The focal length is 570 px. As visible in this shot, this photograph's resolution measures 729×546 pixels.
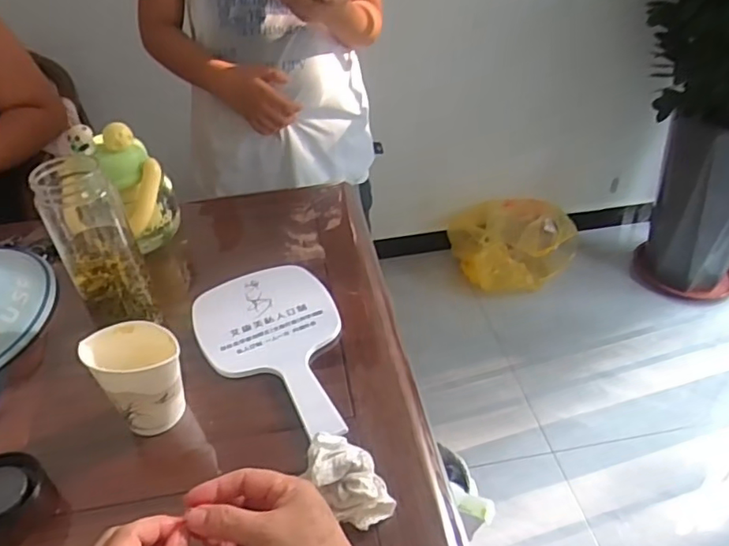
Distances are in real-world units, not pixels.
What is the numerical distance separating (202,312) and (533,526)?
2.937 feet

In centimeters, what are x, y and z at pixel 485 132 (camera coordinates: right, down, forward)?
(41.8, -48.6, 196.0)

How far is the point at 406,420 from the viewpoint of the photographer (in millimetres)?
513

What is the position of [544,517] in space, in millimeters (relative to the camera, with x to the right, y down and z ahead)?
(373, 507, 1174)

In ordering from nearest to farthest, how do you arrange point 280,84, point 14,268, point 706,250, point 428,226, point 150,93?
point 14,268
point 280,84
point 706,250
point 150,93
point 428,226

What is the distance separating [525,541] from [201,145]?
999mm

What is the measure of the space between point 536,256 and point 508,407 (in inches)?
21.18

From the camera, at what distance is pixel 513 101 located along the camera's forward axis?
1.805 metres

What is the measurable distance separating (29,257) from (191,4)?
47.9cm

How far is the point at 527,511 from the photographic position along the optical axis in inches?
46.69

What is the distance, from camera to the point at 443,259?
1840mm

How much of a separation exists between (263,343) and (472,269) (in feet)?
3.883

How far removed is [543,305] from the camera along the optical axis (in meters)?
1.650

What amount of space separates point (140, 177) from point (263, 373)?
288 mm

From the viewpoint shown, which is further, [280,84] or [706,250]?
[706,250]

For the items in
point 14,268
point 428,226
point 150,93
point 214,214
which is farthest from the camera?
point 428,226

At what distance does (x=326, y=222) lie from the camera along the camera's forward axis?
2.947 feet

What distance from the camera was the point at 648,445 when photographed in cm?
131.4

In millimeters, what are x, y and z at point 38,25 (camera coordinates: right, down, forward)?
(-1058, -802, 1840)

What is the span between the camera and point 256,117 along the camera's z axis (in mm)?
889

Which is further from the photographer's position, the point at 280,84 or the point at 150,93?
the point at 150,93

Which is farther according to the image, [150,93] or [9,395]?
[150,93]

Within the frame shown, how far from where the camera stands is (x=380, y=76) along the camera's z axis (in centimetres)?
211.4
